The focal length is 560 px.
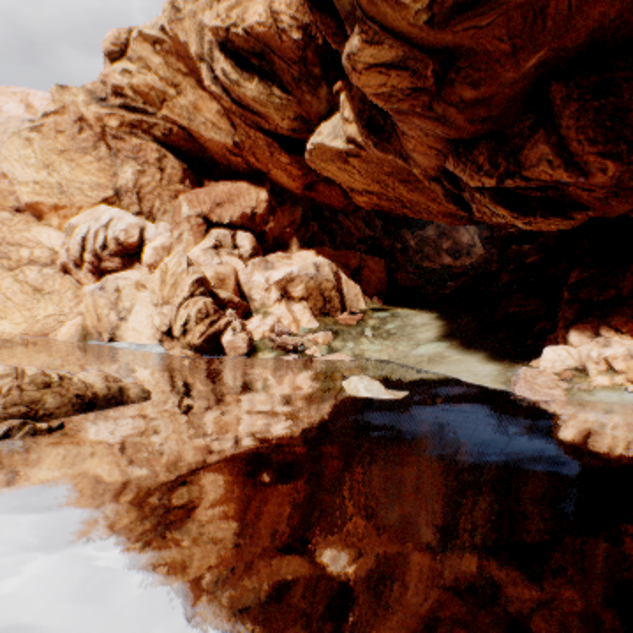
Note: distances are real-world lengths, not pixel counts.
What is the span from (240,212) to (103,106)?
20672 mm

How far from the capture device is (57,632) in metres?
11.1

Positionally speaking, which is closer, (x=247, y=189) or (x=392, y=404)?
(x=392, y=404)

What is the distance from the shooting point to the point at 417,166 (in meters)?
40.3

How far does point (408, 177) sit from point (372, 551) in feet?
121

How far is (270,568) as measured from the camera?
524 inches

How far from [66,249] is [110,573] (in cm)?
5890

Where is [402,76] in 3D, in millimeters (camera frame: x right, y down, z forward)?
(4547, -12290, 29674)

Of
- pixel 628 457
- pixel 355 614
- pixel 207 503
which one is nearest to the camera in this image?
pixel 355 614

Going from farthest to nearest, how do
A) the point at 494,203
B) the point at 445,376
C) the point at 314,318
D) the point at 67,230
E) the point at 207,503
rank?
1. the point at 67,230
2. the point at 314,318
3. the point at 445,376
4. the point at 494,203
5. the point at 207,503

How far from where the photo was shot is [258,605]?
11.8 m

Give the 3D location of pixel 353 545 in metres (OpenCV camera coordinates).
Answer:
(0.99, 5.99, 14.33)

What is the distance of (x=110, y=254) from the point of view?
62.5 m

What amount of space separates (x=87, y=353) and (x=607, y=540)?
4345cm

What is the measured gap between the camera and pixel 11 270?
64218mm

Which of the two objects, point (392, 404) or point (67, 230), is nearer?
point (392, 404)

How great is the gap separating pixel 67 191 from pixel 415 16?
55.7 metres

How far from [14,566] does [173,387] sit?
2125 cm

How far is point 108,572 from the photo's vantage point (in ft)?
43.6

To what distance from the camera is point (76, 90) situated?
224 feet

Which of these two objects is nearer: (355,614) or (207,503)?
(355,614)

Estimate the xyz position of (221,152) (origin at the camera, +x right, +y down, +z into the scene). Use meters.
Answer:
(-9.96, -17.31, 62.28)

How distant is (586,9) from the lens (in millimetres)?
24569
